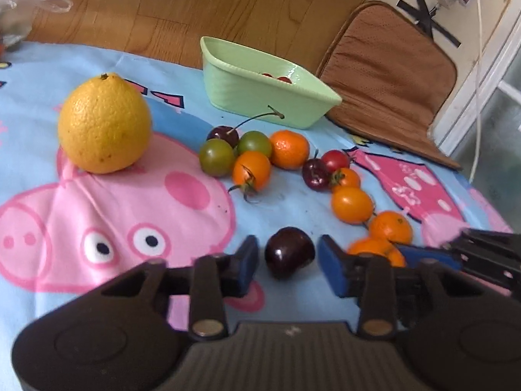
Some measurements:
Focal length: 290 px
Input: How wide should I open the fingers to get around the dark cherry at x=289, y=251? I need it in millimetres.
Output: 28
Input: So which is further, the green basket at x=264, y=90 or the dark cherry at x=289, y=251?
Output: green basket
Input: which one is more distant the big yellow citrus at x=104, y=123 or the brown cushion at x=389, y=84
Output: brown cushion
